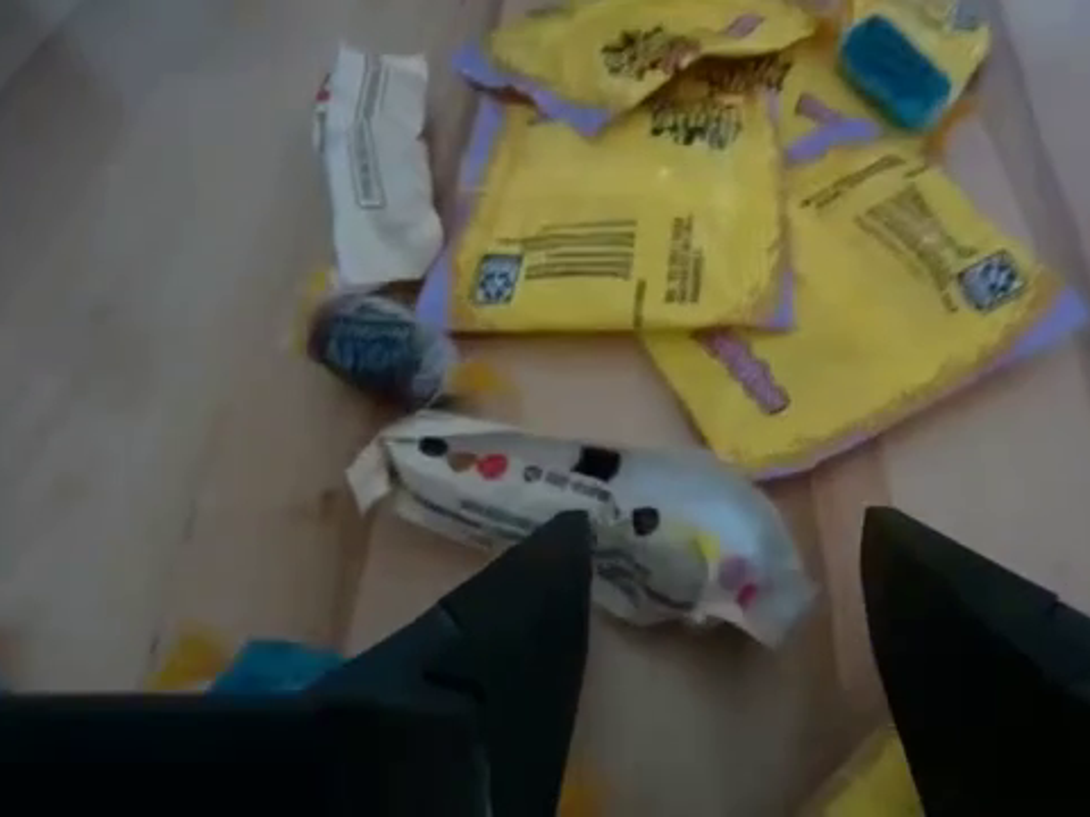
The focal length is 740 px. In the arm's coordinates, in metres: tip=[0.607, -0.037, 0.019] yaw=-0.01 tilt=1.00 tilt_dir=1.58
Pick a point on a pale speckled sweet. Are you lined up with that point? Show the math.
Pale speckled sweet: at (668, 527)
Spot straight below the gripper: (711, 537)
Error right in the picture ≈ -0.006 m
Error up in the picture ≈ 0.001 m
Picture right, in the arm's axes = (cos(yaw), sin(yaw)) = (cos(-0.01), sin(-0.01)) = (1.000, -0.010)
Picture up, in the arm's axes = (-sin(yaw), cos(yaw)) = (0.010, 1.000)
Move = error right × picture right + error up × picture up = -0.006 × (1.000, -0.010) + 0.001 × (0.010, 1.000) = (-0.006, 0.001) m
Goal = tip + move = (0.607, -0.037) + (-0.006, 0.001) = (0.601, -0.036) m
Length of the move = √((-0.006)² + 0.001²) = 0.006 m
Lined up (within 0.02 m)? 0.006 < 0.02, so yes
